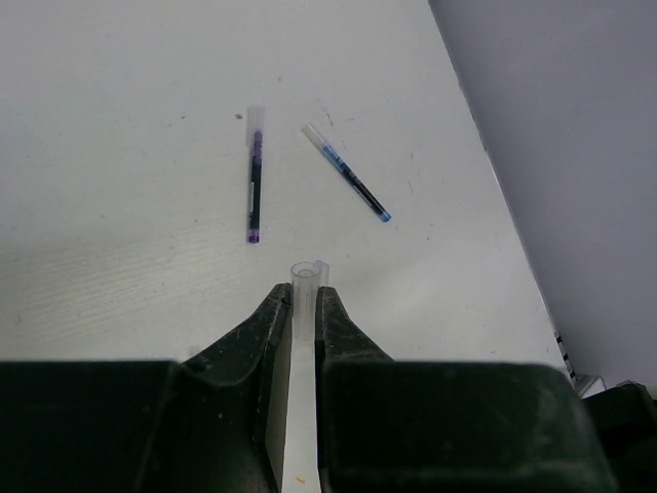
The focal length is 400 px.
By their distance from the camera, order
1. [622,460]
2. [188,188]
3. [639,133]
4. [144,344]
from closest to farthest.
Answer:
[622,460] → [144,344] → [188,188] → [639,133]

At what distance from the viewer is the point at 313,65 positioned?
1.527 ft

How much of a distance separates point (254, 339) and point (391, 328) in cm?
36.8

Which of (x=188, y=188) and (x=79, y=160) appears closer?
(x=79, y=160)

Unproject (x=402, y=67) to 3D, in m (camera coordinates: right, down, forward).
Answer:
(0.113, -0.252, 0.552)

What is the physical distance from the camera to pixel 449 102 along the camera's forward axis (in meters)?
0.591

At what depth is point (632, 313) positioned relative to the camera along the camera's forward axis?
0.569 m

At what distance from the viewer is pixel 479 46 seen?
635 mm

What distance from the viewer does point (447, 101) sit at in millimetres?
588

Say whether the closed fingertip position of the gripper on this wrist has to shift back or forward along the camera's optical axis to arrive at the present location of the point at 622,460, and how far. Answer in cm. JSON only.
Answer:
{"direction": "forward", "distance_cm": 6.3}

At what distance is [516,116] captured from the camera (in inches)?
24.35

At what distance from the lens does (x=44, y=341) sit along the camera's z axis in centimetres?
27.8

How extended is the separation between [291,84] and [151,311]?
0.919 feet

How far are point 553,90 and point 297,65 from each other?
1.246 ft

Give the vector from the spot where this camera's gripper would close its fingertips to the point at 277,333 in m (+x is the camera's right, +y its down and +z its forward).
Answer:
(-0.005, 0.003, -0.052)

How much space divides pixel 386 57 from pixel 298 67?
0.152 meters

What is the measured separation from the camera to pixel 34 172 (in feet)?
0.972

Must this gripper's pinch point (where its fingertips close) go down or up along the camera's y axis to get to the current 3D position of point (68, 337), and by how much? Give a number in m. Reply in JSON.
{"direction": "down", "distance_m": 0.046}

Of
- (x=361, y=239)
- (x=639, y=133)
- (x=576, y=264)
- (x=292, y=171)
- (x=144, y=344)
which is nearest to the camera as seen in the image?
(x=144, y=344)

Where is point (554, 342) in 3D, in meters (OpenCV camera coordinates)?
(0.353, 0.139, 0.602)

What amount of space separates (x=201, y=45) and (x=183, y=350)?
11.43 inches

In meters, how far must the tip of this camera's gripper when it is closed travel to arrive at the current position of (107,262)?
0.226

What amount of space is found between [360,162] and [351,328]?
1.281 ft

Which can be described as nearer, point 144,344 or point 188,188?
point 144,344

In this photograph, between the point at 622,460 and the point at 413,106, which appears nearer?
the point at 622,460

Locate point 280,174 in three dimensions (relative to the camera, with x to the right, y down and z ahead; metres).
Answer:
(-0.041, -0.077, 0.410)

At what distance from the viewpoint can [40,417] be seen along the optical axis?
0.032 meters
